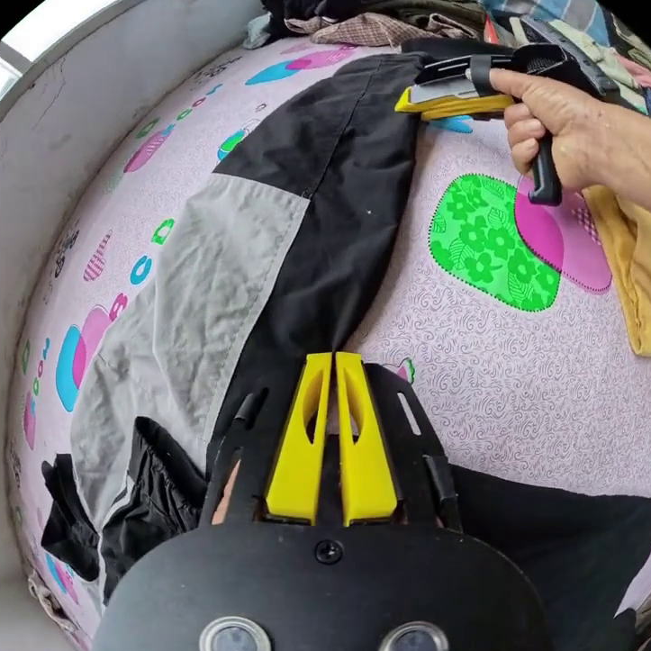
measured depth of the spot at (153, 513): 164 mm.
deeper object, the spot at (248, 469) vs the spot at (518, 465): The spot at (518, 465).
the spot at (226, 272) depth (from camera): 193 mm.
